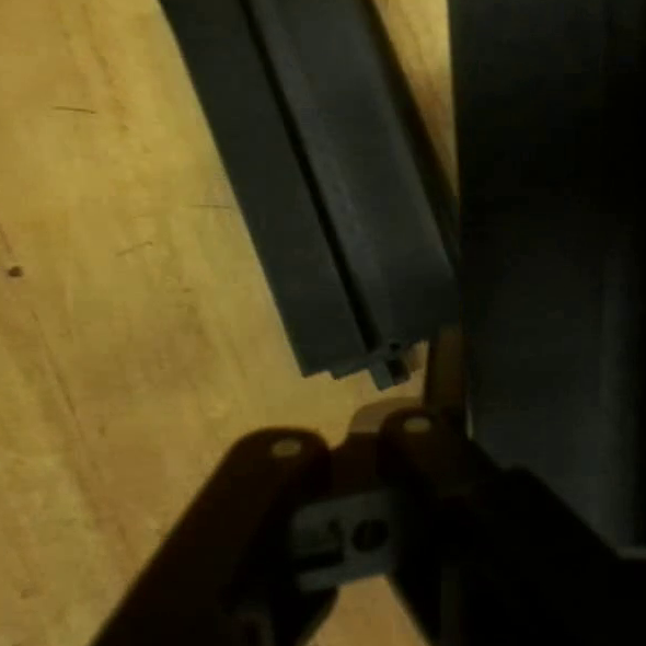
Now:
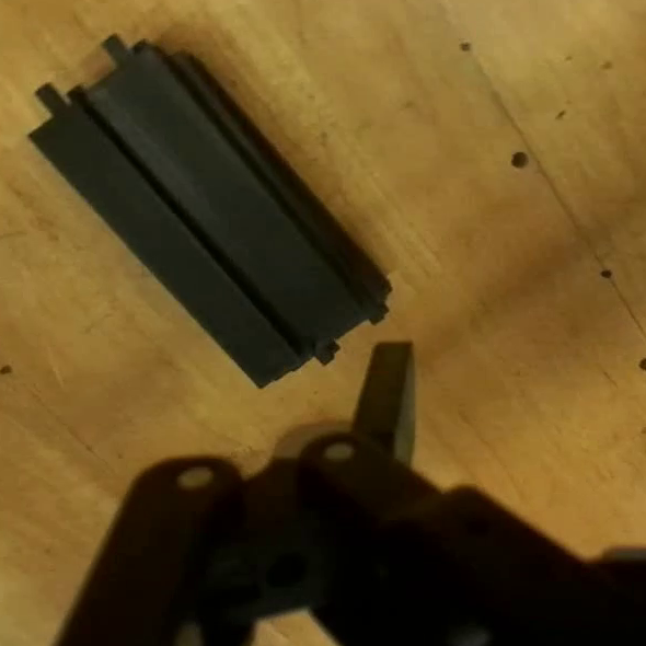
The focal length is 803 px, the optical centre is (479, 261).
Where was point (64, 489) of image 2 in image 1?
[23, 448]
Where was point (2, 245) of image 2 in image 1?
[64, 119]
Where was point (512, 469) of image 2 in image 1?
hidden
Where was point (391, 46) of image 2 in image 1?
hidden
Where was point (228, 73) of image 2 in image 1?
out of view
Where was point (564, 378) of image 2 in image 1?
out of view
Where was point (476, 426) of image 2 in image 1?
hidden
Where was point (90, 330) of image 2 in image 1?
[122, 255]
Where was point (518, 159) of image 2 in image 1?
out of view
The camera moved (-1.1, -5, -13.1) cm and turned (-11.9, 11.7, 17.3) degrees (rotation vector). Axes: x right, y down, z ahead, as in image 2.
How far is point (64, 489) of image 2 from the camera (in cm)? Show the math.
In image 1: (23, 448)
Lens distortion: small
With the camera's turn undone = (23, 448) rotated by (11.9, -11.7, -17.3) degrees = (-131, 458)
Disparity in x = -131 - 64 = -195 px
Pixels from centre = -131 - 479 = -610 px
Depth = (focal length * move right - pixels from centre * move ahead) / disparity = (803 * (-1.1) - (-610) * (-13.1)) / (-195) = (-883.3 - 7991) / (-195) = -8874.3 / (-195) = 45.5 cm
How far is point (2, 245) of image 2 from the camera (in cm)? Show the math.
In image 1: (64, 119)
Lens distortion: small
With the camera's turn undone = (64, 119) rotated by (11.9, -11.7, -17.3) degrees = (-256, 93)
Disparity in x = -256 - 2 = -258 px
Pixels from centre = -256 - 479 = -735 px
Depth = (focal length * move right - pixels from centre * move ahead) / disparity = (803 * (-1.1) - (-735) * (-13.1)) / (-258) = (-883.3 - 9628.5) / (-258) = -10511.8 / (-258) = 40.7 cm
